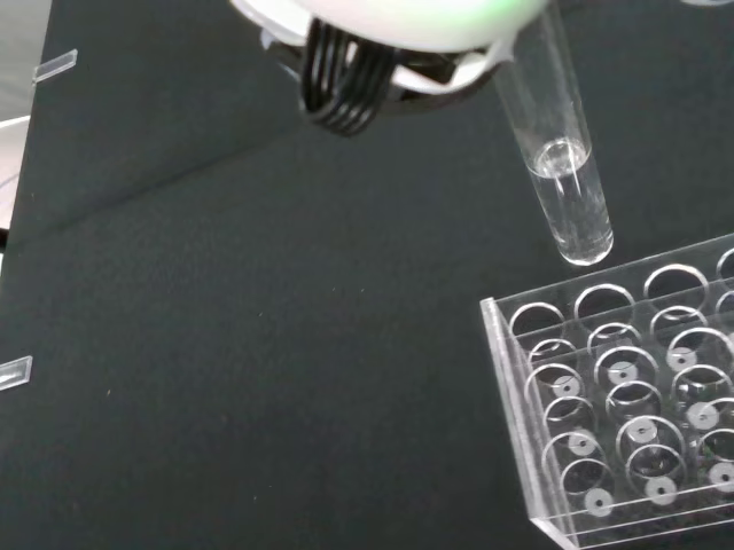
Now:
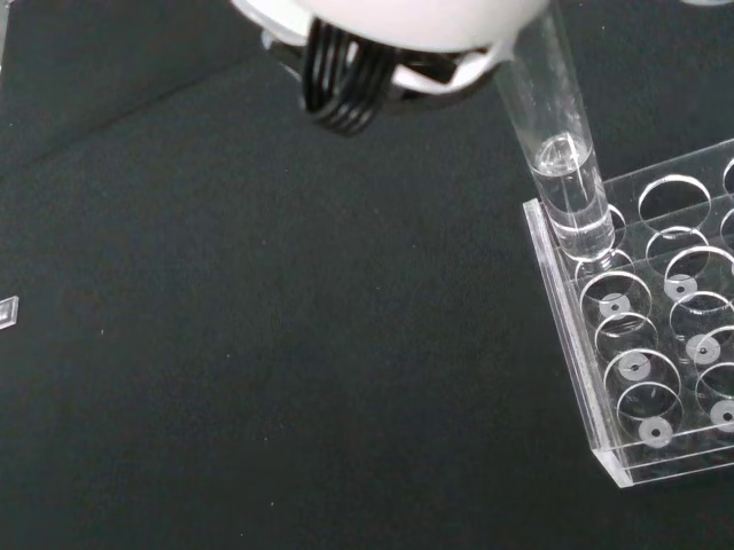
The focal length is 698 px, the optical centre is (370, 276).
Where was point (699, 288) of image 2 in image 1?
[638, 374]
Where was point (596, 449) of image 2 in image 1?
[535, 518]
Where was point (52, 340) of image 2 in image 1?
[61, 398]
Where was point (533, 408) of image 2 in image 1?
[494, 477]
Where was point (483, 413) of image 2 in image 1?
[450, 479]
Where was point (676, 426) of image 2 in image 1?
[614, 498]
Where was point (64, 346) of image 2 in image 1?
[73, 404]
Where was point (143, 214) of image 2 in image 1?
[152, 284]
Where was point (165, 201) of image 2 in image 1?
[173, 272]
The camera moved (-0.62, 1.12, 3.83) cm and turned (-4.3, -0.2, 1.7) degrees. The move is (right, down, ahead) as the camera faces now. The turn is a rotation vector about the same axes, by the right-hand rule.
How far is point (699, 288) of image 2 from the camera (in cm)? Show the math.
Match in image 1: (638, 374)
Lens distortion: small
Corrected for the turn = (638, 374) rotated by (4.3, 0.2, -1.7) degrees = (641, 313)
Shift in x = 641 - 699 = -58 px
Pixels from centre = 641 - 370 = 271 px
Depth = (focal length · move right - pixels from centre · move ahead) / shift = (698 · (-0.62) - 271 · 3.83) / (-58) = (-432.76 - 1037.93) / (-58) = -1470.69 / (-58) = 25.4 cm
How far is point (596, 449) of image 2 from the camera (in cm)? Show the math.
Match in image 1: (535, 518)
Lens distortion: small
Corrected for the turn = (535, 518) rotated by (4.3, 0.2, -1.7) degrees = (540, 456)
Shift in x = 540 - 596 = -56 px
Pixels from centre = 540 - 370 = 170 px
Depth = (focal length · move right - pixels from centre · move ahead) / shift = (698 · (-0.62) - 170 · 3.83) / (-56) = (-432.76 - 651.1) / (-56) = -1083.86 / (-56) = 19.4 cm
